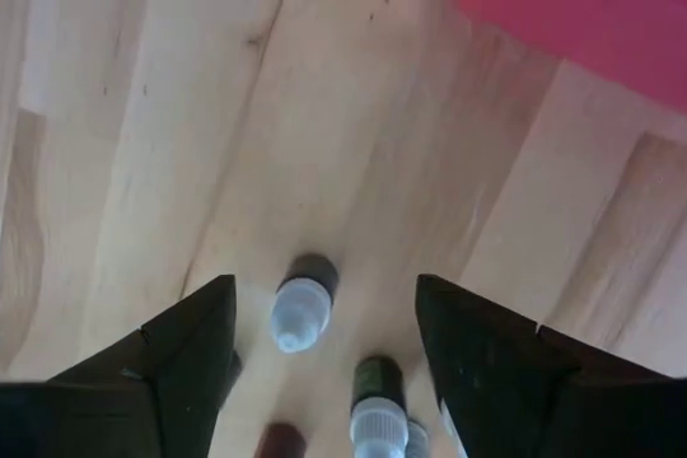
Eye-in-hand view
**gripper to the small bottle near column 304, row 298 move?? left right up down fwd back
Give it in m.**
left by 0.01 metres, down by 0.01 metres, forward by 0.01 metres

